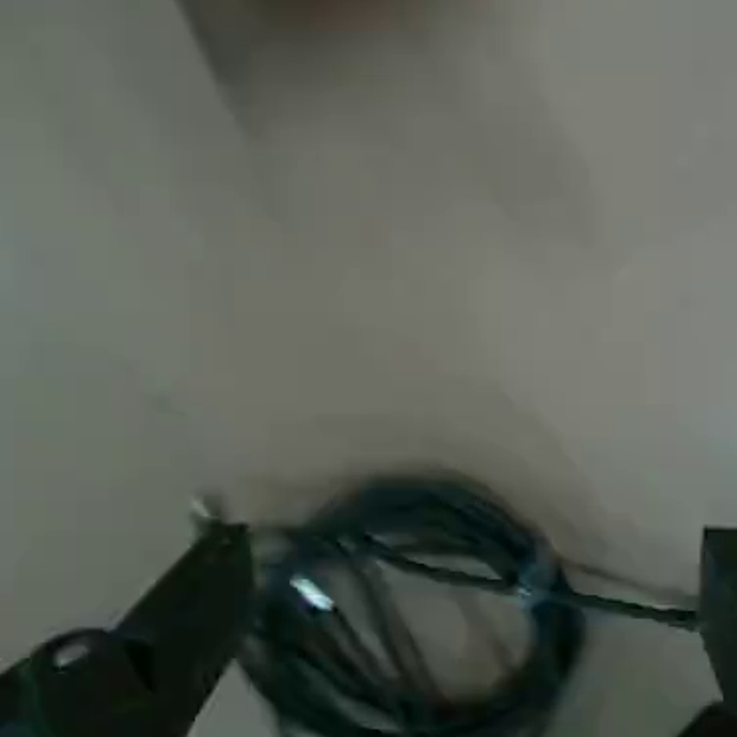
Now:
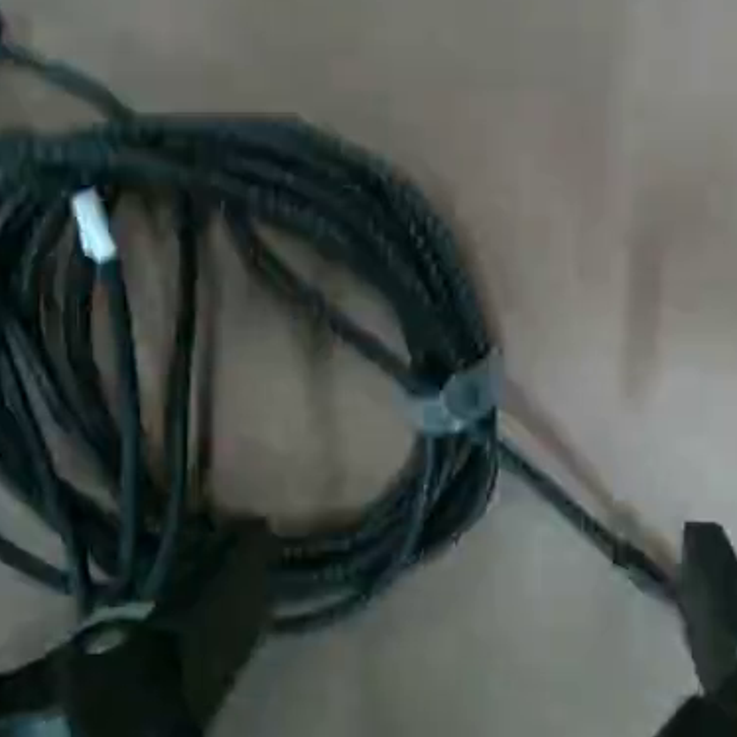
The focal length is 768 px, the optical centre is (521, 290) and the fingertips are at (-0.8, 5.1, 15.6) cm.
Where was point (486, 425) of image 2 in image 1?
[556, 588]
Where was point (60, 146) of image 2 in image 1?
[273, 557]
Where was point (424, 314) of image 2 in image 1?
[497, 552]
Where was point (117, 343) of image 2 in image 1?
[351, 642]
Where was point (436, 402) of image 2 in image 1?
[521, 592]
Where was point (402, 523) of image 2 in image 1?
[543, 663]
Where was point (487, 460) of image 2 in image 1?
[570, 607]
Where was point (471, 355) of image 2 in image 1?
[524, 555]
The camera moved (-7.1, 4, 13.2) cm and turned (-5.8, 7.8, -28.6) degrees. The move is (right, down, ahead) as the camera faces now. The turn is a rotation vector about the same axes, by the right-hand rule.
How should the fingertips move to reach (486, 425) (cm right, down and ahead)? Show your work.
In image 1: (556, 588)
Lens distortion: small
With the camera's turn undone = (556, 588) rotated by (5.8, -7.8, 28.6) degrees = (330, 464)
Disparity in x = 330 - 486 = -156 px
Pixels from centre = 330 - 521 = -191 px
Depth = (focal length * move right - pixels from centre * move ahead) / disparity = (768 * (-7.1) - (-191) * 13.2) / (-156) = (-5452.8 - (-2521.2)) / (-156) = -2931.6 / (-156) = 18.8 cm
Right of the camera = (x - centre x) * depth / focal length = (486 - 521) * 18.8 / 768 = -0.9 cm
Down from the camera = (y - centre y) * depth / focal length = (425 - 290) * 18.8 / 768 = 3.3 cm
From the fingertips = (right, down, depth) - fingertips = (-0.9, 3.3, 18.8) - (-0.8, 5.1, 15.6) = (-0.1, -1.8, 3.2) cm
Would closing now pinch that exact spot? no
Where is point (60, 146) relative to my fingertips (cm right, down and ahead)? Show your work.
In image 1: (273, 557)
Lens distortion: small
With the camera's turn undone = (273, 557) rotated by (5.8, -7.8, 28.6) degrees = (77, 308)
Disparity in y = 308 - 146 = 162 px
Pixels from centre = 308 - 290 = 18 px
Depth = (focal length * move down - pixels from centre * move ahead) / disparity = (768 * 4 - 18 * 13.2) / 162 = (3072 - 237.6) / 162 = 2834.4 / 162 = 17.5 cm
Right of the camera = (x - centre x) * depth / focal length = (60 - 521) * 17.5 / 768 = -10.5 cm
Down from the camera = (y - centre y) * depth / focal length = (146 - 290) * 17.5 / 768 = -3.3 cm
From the fingertips = (right, down, depth) - fingertips = (-10.5, -3.3, 17.5) - (-0.8, 5.1, 15.6) = (-9.7, -8.4, 1.9) cm
Would closing now pinch that exact spot? no
